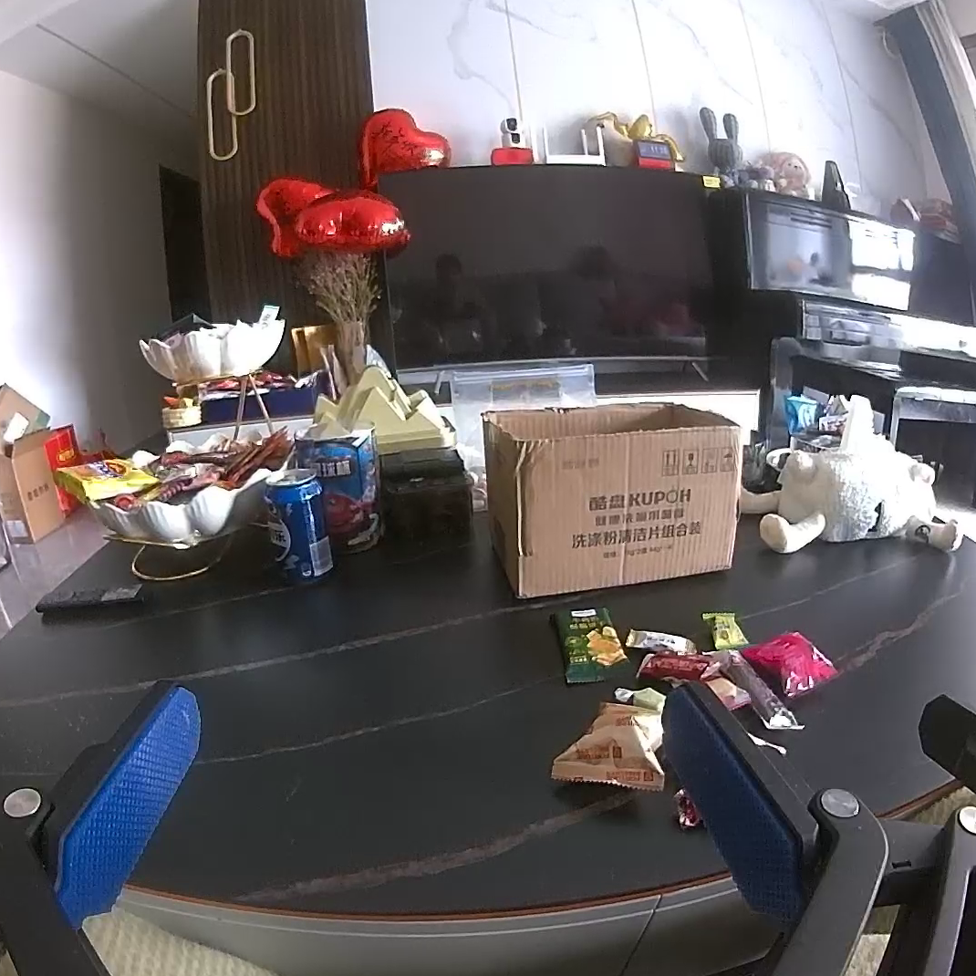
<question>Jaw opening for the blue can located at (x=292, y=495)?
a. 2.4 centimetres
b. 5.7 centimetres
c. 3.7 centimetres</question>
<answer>b</answer>
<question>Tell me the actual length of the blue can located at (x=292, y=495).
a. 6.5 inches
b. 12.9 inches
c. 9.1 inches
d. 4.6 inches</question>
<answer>d</answer>
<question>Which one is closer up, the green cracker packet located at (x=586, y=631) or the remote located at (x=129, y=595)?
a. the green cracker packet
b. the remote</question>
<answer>a</answer>
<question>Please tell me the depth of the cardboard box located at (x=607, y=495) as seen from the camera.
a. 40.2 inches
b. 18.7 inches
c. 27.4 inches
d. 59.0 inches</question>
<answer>b</answer>
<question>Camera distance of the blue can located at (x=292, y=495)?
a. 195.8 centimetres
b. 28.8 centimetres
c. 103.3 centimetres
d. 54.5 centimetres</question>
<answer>d</answer>
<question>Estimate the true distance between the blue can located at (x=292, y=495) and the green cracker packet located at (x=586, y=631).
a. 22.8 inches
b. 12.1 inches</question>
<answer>b</answer>
